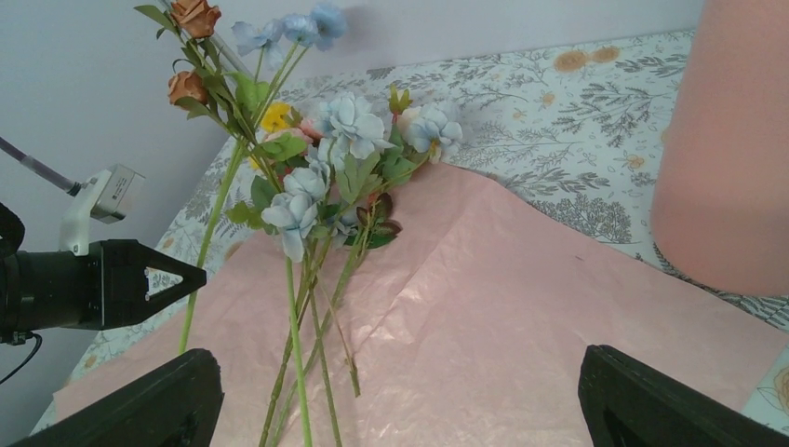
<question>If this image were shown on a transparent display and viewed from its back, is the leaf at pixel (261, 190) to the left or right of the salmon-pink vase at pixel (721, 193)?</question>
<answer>right</answer>
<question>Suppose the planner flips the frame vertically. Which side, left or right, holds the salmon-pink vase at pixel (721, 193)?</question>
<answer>right</answer>
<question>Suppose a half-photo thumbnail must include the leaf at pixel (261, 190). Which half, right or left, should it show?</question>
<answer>left</answer>
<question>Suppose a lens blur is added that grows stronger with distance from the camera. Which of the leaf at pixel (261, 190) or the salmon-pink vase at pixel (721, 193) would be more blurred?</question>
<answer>the leaf</answer>
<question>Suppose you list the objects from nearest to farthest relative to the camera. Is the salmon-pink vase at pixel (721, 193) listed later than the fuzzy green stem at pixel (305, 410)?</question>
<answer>no</answer>
